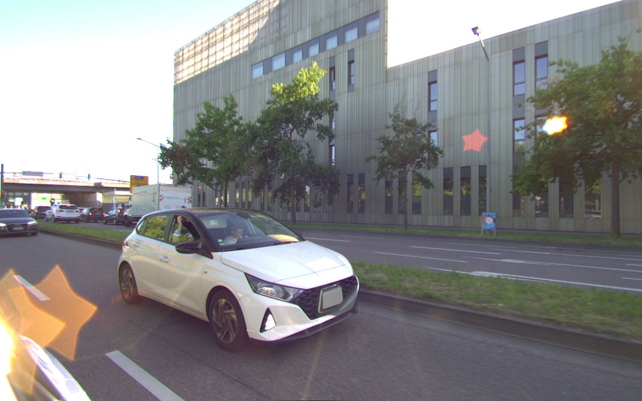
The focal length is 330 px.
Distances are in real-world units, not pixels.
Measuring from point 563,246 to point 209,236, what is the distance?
1526 centimetres

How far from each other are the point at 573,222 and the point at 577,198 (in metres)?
1.47

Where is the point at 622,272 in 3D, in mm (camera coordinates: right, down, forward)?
(6620, 1537, 7206)

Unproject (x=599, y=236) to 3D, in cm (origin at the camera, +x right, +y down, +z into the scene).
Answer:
(1452, 183, 1709)

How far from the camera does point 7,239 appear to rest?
16297mm

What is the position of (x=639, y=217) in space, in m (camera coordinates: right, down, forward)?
(18.50, 0.99, 19.05)

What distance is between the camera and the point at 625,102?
1305cm

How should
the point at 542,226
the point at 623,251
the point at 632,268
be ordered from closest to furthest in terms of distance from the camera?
the point at 632,268 → the point at 623,251 → the point at 542,226

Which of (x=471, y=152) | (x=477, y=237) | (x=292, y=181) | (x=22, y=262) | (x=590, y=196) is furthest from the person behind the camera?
(x=292, y=181)

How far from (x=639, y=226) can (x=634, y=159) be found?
473 cm

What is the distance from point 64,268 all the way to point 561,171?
71.7 ft

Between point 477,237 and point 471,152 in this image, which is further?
point 471,152

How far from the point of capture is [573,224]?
20990 mm

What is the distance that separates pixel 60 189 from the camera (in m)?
75.9

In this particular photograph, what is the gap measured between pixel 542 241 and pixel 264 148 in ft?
68.6

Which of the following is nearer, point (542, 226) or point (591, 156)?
point (591, 156)

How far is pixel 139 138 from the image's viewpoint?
42.5 m

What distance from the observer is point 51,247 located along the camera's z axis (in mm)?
12418

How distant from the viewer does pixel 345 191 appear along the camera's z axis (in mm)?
32607

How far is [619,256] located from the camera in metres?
10.7

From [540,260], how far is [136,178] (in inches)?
2012

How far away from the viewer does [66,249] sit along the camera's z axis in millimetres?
11742

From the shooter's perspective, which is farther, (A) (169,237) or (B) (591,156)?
(B) (591,156)
